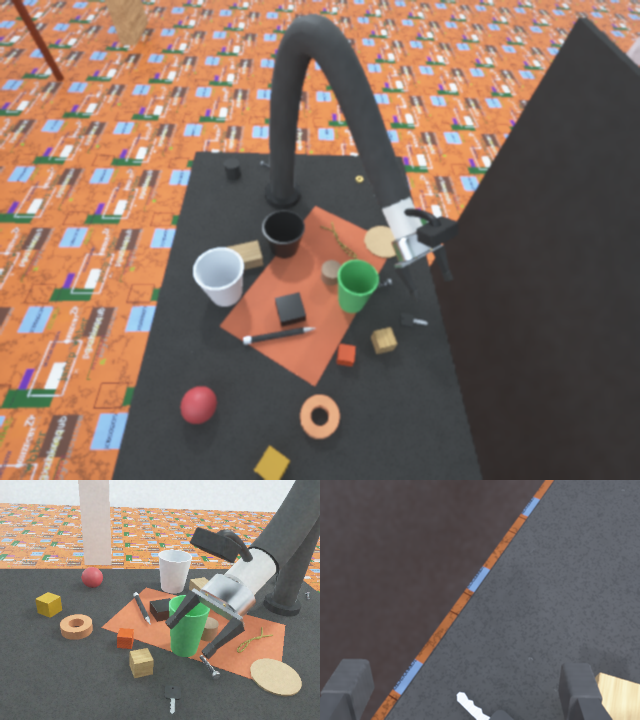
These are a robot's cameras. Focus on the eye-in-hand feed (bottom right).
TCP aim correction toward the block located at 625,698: 9.2 cm to the right, 7.0 cm down.
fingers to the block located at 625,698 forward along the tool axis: 6.1 cm.
